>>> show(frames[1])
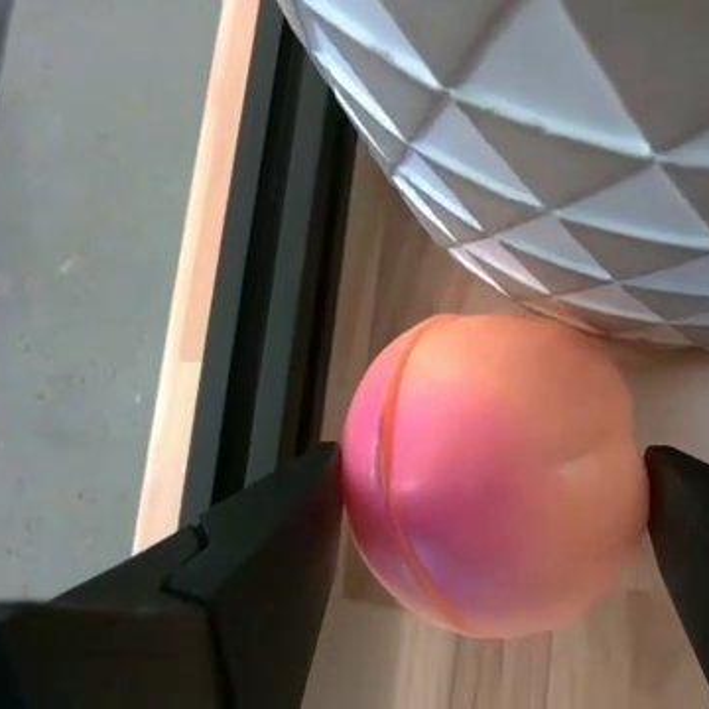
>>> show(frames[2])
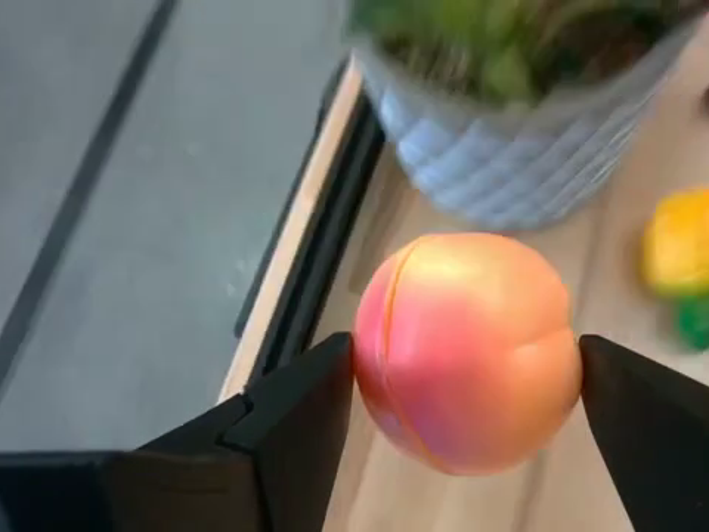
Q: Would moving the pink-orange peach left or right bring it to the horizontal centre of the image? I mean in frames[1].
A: Left
